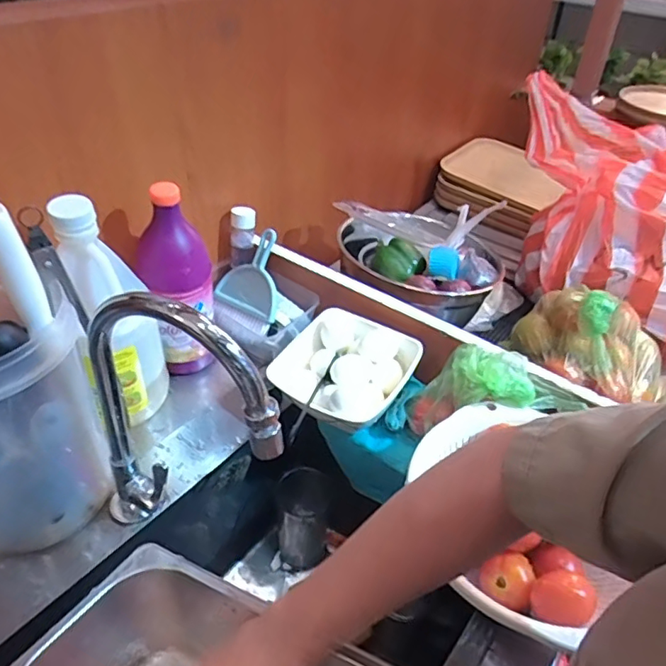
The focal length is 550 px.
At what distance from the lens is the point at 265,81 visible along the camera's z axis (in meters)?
0.713

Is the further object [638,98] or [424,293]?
[638,98]

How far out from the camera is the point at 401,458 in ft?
2.109

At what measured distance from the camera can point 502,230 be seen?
1.158 meters

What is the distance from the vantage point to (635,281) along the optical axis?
2.655 feet

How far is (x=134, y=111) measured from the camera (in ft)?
2.000

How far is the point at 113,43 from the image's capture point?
0.555 metres

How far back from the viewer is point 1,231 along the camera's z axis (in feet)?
1.272

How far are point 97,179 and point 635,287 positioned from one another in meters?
0.747

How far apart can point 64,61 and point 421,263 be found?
506 millimetres

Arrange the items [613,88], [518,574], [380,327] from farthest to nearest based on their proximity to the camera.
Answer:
[613,88], [380,327], [518,574]

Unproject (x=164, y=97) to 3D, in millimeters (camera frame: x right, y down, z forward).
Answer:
(-192, -268, 625)

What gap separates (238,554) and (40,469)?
0.342 m

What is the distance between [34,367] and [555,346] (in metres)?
0.611

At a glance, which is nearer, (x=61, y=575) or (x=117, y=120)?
(x=61, y=575)

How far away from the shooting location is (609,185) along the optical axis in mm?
821

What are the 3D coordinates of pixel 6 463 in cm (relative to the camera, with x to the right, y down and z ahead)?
(-27.7, 11.0, 46.6)

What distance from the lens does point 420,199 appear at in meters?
1.249

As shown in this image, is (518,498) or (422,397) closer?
(518,498)

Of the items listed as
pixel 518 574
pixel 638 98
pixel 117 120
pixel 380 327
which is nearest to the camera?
pixel 518 574

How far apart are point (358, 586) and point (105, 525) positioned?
315mm

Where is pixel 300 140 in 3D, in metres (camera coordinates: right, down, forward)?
(-0.053, -0.307, 0.878)

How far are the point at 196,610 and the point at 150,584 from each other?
1.81 inches
